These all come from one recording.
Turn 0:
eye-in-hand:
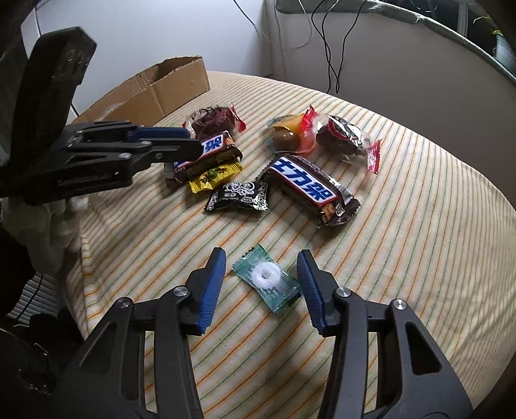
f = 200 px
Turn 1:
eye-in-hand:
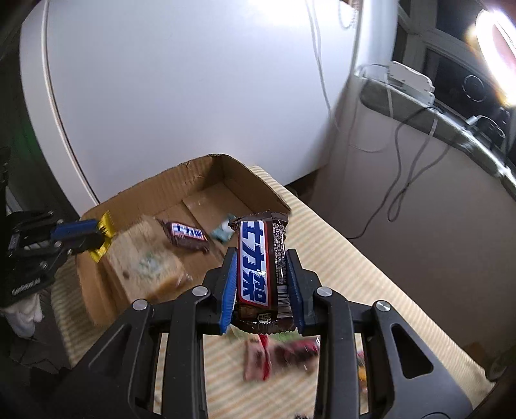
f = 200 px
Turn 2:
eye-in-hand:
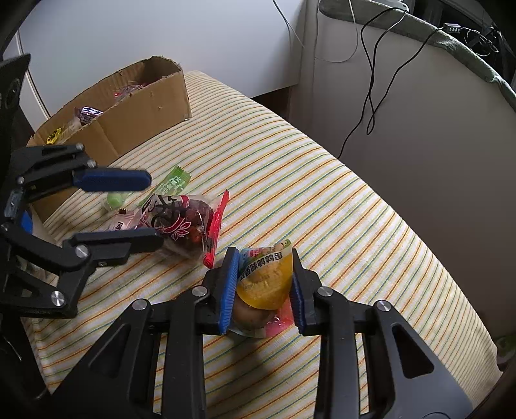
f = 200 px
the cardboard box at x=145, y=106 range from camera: 16 cm
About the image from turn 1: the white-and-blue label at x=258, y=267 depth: 10 cm
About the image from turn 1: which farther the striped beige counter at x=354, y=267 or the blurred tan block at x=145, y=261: the striped beige counter
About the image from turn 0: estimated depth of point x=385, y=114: 44 cm
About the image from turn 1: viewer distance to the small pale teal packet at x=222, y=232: 26 cm
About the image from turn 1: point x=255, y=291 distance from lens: 10 cm
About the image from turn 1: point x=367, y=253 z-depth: 61 cm
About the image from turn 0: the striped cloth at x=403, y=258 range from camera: 11 cm
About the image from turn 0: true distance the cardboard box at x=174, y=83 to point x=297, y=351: 34 cm
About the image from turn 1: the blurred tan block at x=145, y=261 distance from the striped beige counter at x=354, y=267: 27 cm
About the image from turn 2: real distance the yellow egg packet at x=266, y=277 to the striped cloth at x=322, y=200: 8 cm
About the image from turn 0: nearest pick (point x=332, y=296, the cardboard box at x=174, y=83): point x=332, y=296
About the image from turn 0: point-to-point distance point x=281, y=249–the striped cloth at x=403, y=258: 9 cm
